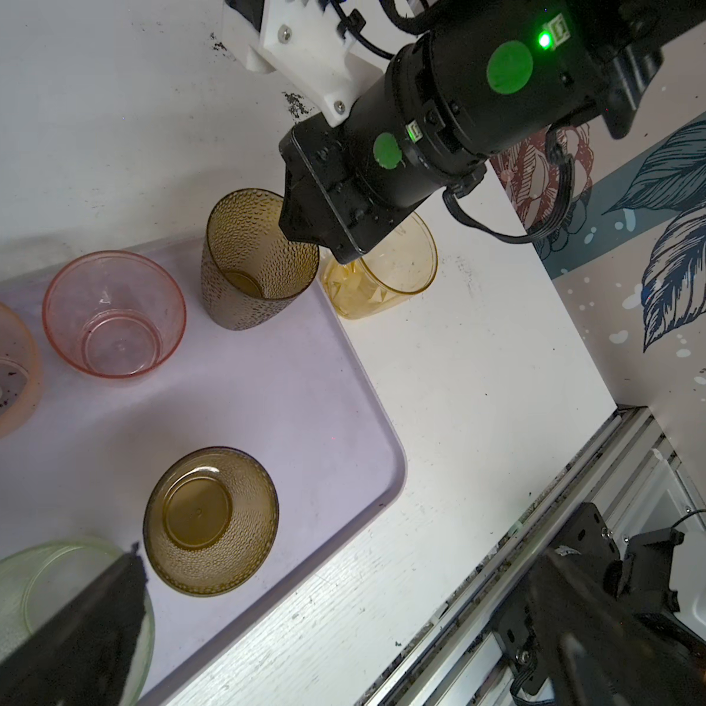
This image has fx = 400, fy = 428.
[request] What left-right shift would put the TCP in line with the tray @ (266, 390)?
A: right 5.7 cm
B: left 5.7 cm
[reply] B
[request] How far in front of the end effector tip, along its axis, is the tray @ (266, 390)?
A: 22.5 cm
B: 3.2 cm
C: 6.2 cm
D: 11.8 cm
[reply] A
